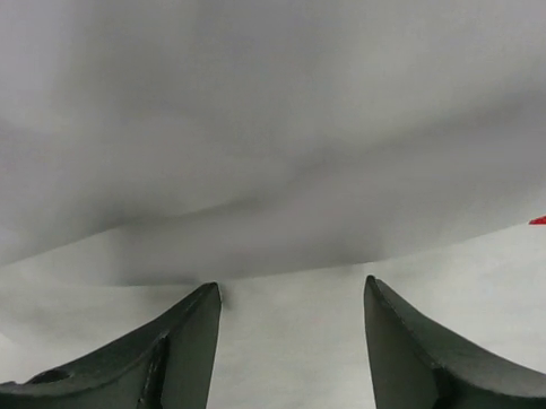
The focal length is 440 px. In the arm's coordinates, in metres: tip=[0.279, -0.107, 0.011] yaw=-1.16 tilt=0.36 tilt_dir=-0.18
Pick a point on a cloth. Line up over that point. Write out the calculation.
Cloth: pixel (283, 132)
Going straight down, the gripper lands at: (285, 281)
Gap right in the picture ≈ 0.000 m
Gap up in the picture ≈ 0.055 m
Picture right, in the arm's axes = (cos(yaw), sin(yaw)) = (cos(-1.16), sin(-1.16)) = (0.399, -0.917)
Picture up, in the arm's axes = (-sin(yaw), cos(yaw)) = (0.917, 0.399)
Move = gap right × picture right + gap up × picture up = 0.000 × (0.399, -0.917) + 0.055 × (0.917, 0.399) = (0.050, 0.022) m
Target = tip + move = (0.279, -0.107) + (0.050, 0.022) = (0.329, -0.085) m
Distance to move = √(0.050² + 0.022²) = 0.055 m
Lined up before moving (within 0.02 m)? 0.055 ≥ 0.02, so no
